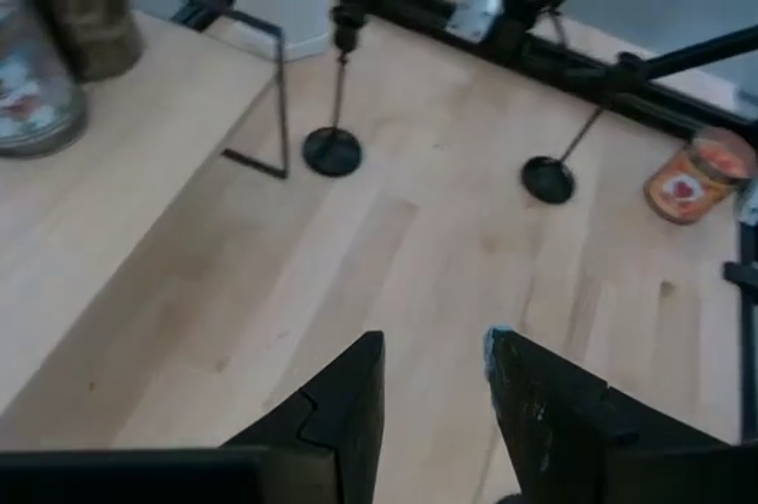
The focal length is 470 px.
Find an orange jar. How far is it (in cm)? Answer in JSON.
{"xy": [714, 164], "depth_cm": 50.5}
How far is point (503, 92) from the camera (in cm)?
63.6
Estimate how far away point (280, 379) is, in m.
0.402
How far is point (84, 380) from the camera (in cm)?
37.6
